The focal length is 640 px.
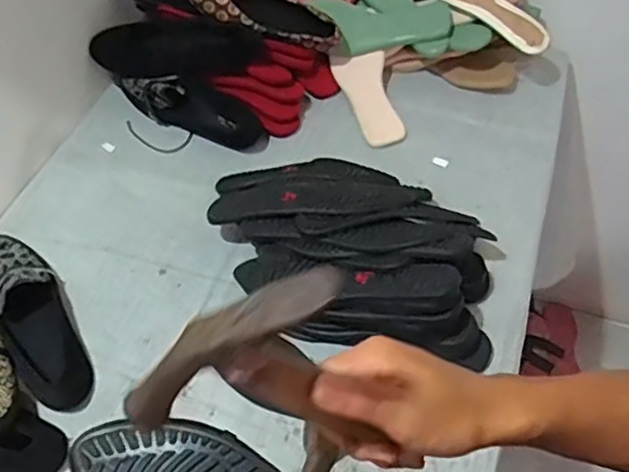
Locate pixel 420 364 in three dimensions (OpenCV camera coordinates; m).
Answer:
(0.060, 0.072, 0.358)

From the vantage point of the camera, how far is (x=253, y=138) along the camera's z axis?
0.948 meters

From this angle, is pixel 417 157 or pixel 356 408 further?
pixel 417 157

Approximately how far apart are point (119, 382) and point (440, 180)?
482 mm

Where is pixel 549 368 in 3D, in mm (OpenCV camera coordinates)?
(545, 308, 1469)

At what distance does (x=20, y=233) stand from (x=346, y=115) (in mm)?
479

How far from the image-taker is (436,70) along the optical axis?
39.90 inches

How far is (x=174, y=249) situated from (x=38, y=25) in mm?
369

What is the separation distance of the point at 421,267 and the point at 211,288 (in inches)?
10.69

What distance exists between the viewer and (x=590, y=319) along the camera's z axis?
1.587 m

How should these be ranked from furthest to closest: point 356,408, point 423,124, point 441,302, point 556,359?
point 556,359 → point 423,124 → point 441,302 → point 356,408

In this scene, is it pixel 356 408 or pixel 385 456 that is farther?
pixel 385 456

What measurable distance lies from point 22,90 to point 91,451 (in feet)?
2.011

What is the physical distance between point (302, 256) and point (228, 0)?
0.434 meters

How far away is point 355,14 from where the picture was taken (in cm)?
101.8

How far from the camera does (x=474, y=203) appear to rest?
0.855 meters

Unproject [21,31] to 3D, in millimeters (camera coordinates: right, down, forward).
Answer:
(-390, -273, 876)

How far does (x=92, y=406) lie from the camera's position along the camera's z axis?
71.0 centimetres

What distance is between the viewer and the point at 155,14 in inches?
39.30

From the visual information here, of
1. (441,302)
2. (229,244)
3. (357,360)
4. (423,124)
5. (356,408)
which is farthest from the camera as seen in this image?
(423,124)

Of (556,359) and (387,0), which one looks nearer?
(387,0)

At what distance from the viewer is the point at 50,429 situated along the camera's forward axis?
70.0 cm

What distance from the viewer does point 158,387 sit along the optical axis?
311 mm
